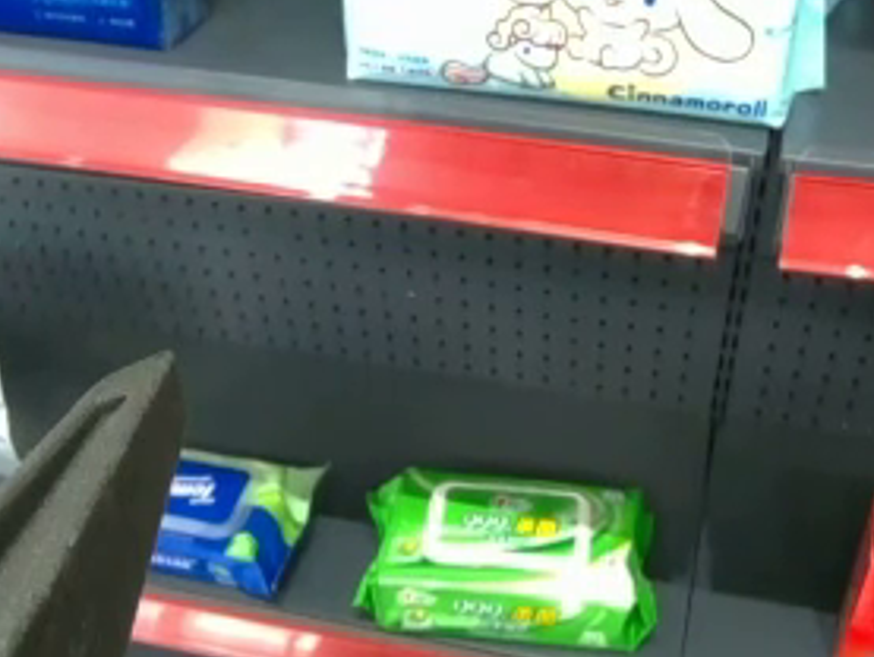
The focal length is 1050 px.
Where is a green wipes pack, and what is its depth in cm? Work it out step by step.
Location: (506, 560)
Opposite edges: (381, 547), (642, 571)
Size in pixels = √((642 − 381)² + (571 − 547)²) = 262 px
Actual size ≈ 17.8 cm
Distance = focal length × actual size / size in pixels = 1050 × 17.8 / 262 = 71.3 cm
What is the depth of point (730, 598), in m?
0.773
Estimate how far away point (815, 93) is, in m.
0.486
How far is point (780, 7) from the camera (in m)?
0.425
